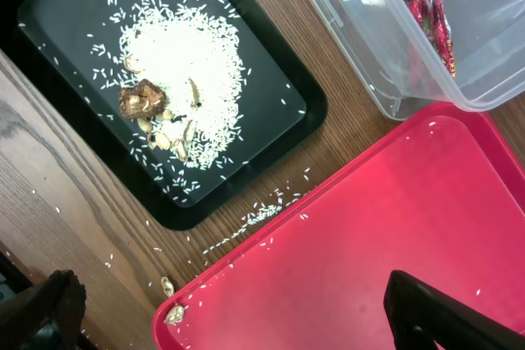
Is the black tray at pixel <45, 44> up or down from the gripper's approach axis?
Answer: up
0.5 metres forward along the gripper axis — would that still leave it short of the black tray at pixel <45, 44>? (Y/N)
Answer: N
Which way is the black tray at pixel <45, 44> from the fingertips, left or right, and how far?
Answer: 18.1 centimetres left
